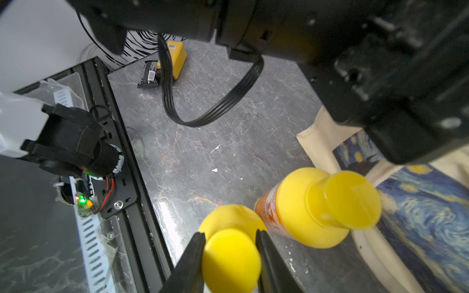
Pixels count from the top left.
- Is the yellow cap at x=350, y=194 narrow enough to go between the gripper's fingers at their full opening of 60mm?
- yes
- Does the yellow cap at x=350, y=194 have to shift right or left so it's in the horizontal middle of the photo?
- left
- Without touching the camera, which way should the small yellow bottle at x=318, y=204 be moved sideways so that it's centred horizontally in the frame?
- left
